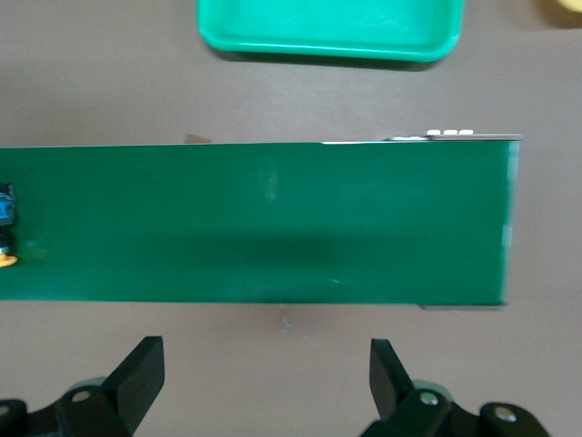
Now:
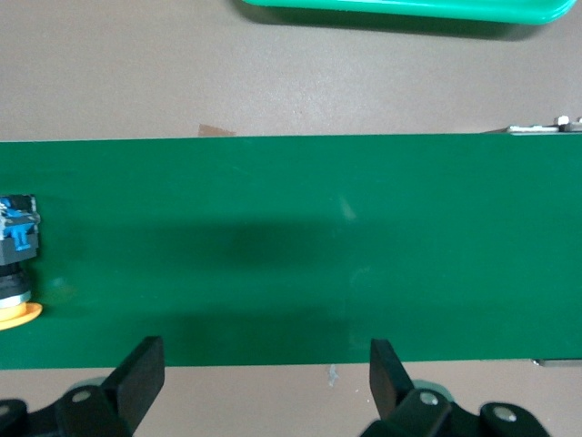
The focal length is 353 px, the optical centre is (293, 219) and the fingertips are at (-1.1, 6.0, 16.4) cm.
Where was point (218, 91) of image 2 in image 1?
[199, 110]
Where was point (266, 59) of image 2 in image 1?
[234, 87]
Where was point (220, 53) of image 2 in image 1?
[200, 83]
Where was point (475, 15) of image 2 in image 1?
[379, 56]
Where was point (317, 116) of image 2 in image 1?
[272, 128]
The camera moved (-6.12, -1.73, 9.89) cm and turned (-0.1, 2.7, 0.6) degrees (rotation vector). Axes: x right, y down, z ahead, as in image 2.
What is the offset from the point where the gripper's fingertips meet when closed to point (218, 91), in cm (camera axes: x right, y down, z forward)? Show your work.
Match in image 1: (199, 110)
Lens distortion: small
Corrected for the turn = (199, 110) rotated by (0.1, -2.7, -0.6) degrees = (180, 109)
Disparity in x = 180 - 218 = -38 px
Pixels from centre = 180 - 293 = -113 px
Depth = (focal length * move right - pixels from centre * move ahead) / disparity = (353 * (-6.12) - (-113) * 9.89) / (-38) = (-2160.36 - (-1117.57)) / (-38) = -1042.79 / (-38) = 27.4 cm
Right of the camera = (x - centre x) * depth / focal length = (218 - 293) * 27.4 / 353 = -5.8 cm
Down from the camera = (y - centre y) * depth / focal length = (91 - 219) * 27.4 / 353 = -9.9 cm
Offset = (right, down, depth) - fingertips = (-5.8, -9.9, 27.4) - (-1.1, 6.0, 16.4) = (-4.7, -15.9, 11.0) cm
If I closed now, would that point be between the fingertips? no
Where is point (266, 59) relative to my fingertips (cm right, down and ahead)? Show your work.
Match in image 1: (234, 87)
Lens distortion: small
Corrected for the turn = (234, 87) rotated by (0.1, -2.7, -0.6) degrees = (215, 86)
Disparity in x = 215 - 266 = -51 px
Pixels from centre = 215 - 293 = -78 px
Depth = (focal length * move right - pixels from centre * move ahead) / disparity = (353 * (-6.12) - (-78) * 9.89) / (-51) = (-2160.36 - (-771.42)) / (-51) = -1388.94 / (-51) = 27.2 cm
Right of the camera = (x - centre x) * depth / focal length = (266 - 293) * 27.2 / 353 = -2.1 cm
Down from the camera = (y - centre y) * depth / focal length = (59 - 219) * 27.2 / 353 = -12.3 cm
Offset = (right, down, depth) - fingertips = (-2.1, -12.3, 27.2) - (-1.1, 6.0, 16.4) = (-1.0, -18.3, 10.8) cm
If I closed now, would that point be between the fingertips? no
